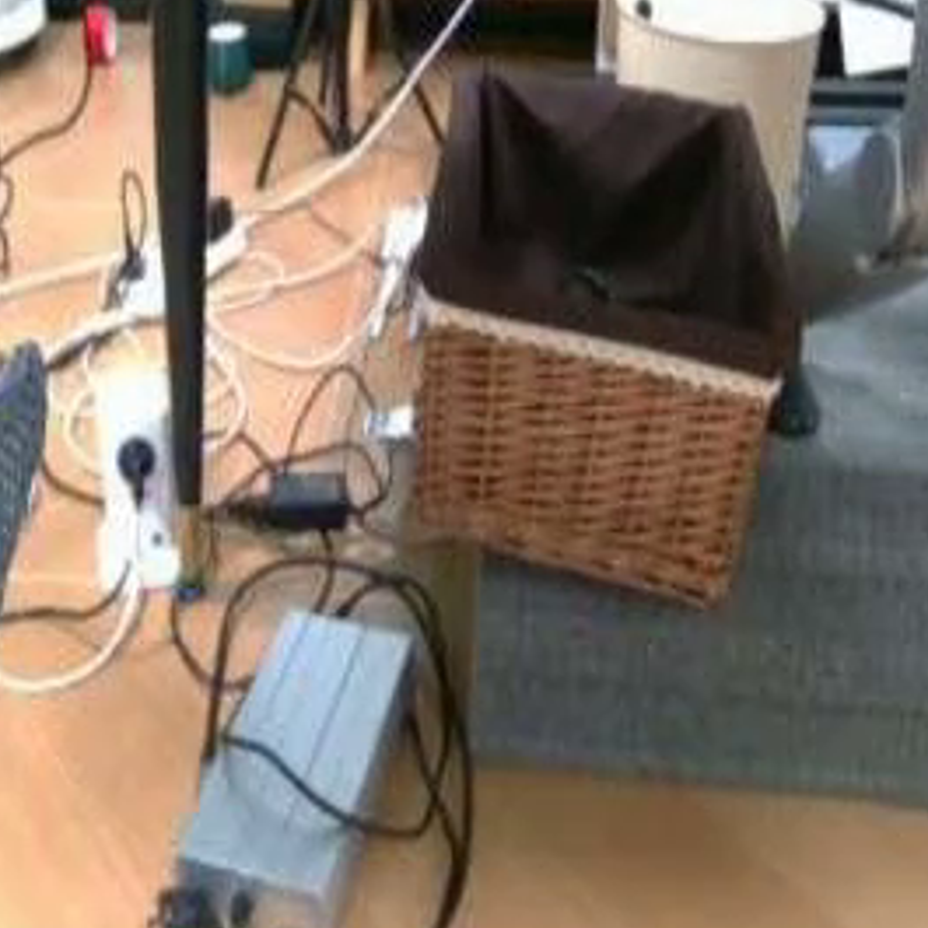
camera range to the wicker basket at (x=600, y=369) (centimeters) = 96
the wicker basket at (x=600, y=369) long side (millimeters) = 294
